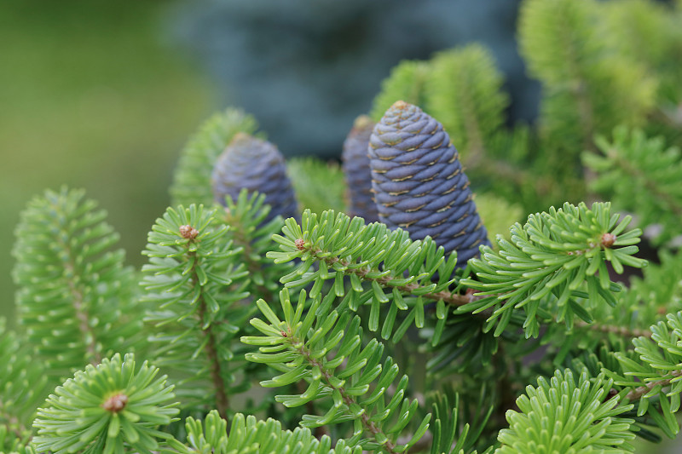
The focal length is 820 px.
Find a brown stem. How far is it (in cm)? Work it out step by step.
Pixel: (211, 348)
Edges: (191, 251), (225, 418)
Apparent size = sqrt((225 - 191)**2 + (418 - 251)**2) = 170 px
Physical size ~ 5.5 cm
Distance from the camera = focal length * physical size / apparent size = 820 * 5.5 / 170 = 26.5 cm
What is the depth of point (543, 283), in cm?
22.5
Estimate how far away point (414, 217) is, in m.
0.254
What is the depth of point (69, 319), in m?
0.284
